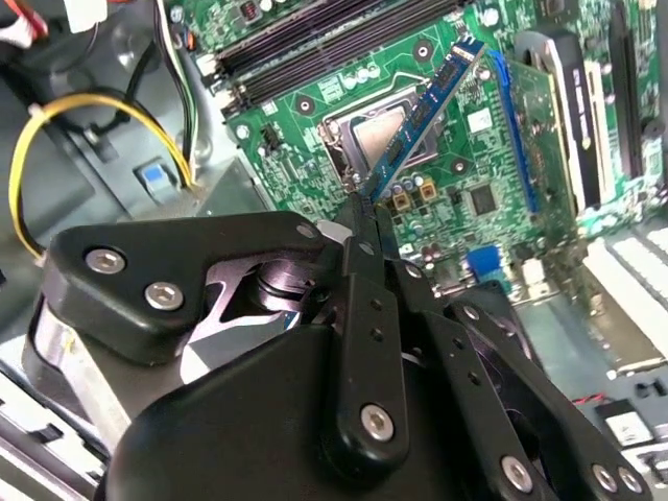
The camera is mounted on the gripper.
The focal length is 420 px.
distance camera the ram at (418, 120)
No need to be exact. 175 millimetres.
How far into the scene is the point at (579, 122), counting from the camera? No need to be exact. 183 millimetres.
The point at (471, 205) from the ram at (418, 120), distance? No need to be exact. 126 millimetres.
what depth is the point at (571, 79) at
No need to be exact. 174 millimetres.
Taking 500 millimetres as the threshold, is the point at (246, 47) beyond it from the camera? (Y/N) N.
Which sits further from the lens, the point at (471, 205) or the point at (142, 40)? The point at (471, 205).
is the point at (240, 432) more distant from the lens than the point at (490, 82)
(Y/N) N.
